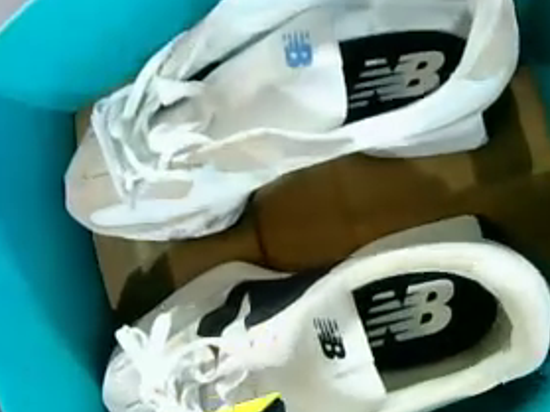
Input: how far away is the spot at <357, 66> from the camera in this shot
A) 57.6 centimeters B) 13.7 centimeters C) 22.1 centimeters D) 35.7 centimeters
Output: C
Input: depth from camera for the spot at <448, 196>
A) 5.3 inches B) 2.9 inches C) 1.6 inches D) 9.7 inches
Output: D
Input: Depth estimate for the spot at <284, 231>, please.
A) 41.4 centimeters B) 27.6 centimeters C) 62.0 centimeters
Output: B
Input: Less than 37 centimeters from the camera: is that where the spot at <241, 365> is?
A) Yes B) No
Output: A
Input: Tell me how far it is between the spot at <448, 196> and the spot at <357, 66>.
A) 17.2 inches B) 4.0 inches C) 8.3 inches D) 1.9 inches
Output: B
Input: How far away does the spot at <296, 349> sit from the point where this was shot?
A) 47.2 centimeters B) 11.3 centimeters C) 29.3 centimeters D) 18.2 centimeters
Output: D
